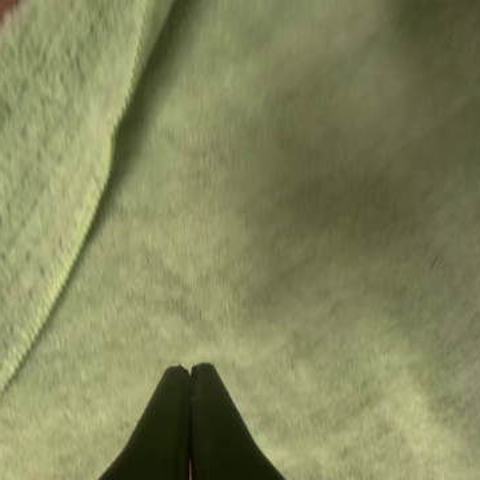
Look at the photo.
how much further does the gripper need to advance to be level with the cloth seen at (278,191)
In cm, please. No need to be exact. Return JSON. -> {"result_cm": 8}
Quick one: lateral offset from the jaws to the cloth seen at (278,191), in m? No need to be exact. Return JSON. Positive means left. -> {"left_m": -0.03}
